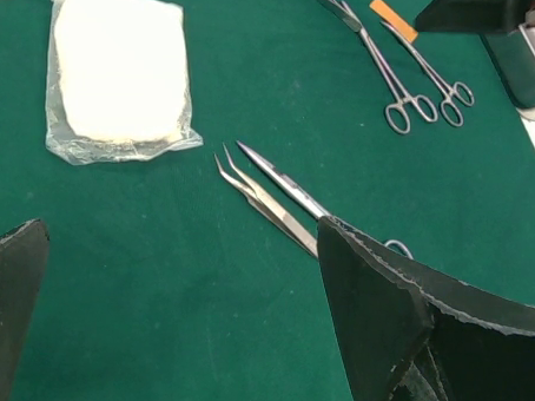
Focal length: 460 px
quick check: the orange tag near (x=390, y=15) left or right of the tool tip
right
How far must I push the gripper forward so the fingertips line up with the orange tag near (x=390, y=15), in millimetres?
331 millimetres
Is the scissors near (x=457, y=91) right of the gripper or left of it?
right
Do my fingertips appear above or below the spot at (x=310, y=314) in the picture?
above
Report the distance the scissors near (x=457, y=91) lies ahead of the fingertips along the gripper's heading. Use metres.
0.270 metres
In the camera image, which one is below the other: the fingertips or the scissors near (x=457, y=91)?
the fingertips
